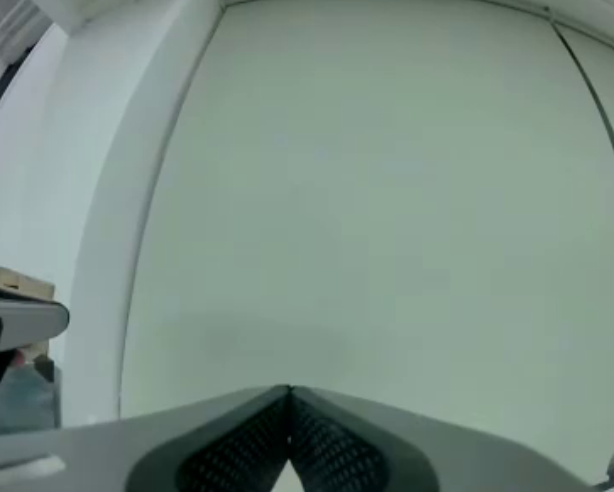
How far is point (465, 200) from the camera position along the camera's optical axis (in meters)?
0.638

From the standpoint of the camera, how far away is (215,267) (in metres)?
0.694

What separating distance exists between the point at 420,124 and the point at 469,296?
51.3 centimetres

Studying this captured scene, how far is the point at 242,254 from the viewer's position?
27.20 inches

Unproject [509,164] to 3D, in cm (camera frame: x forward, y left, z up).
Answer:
(64.3, -60.3, 24.7)

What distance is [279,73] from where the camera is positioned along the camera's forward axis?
0.841 m

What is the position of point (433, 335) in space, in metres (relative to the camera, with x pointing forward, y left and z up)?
(0.571, -0.313, -0.215)

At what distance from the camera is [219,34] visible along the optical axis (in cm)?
97.6

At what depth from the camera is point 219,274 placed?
688mm

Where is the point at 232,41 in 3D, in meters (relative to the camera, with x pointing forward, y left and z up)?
(0.943, 0.312, 0.912)

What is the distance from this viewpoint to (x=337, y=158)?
2.360ft

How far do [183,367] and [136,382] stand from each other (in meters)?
0.206

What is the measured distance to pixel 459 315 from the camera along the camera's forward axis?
57.3cm

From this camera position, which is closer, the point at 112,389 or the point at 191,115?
the point at 112,389

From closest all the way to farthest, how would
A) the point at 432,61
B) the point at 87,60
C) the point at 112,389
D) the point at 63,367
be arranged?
the point at 63,367 → the point at 112,389 → the point at 432,61 → the point at 87,60

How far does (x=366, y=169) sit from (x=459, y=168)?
0.268m

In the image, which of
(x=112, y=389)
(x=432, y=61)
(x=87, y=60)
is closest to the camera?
(x=112, y=389)

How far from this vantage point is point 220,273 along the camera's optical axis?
68.8 cm

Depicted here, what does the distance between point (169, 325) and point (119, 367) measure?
0.269 metres

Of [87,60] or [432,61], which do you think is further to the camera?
[87,60]

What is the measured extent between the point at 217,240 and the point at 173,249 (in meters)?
0.156

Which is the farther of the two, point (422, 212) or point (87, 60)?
point (87, 60)

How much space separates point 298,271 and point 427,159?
1.570 feet
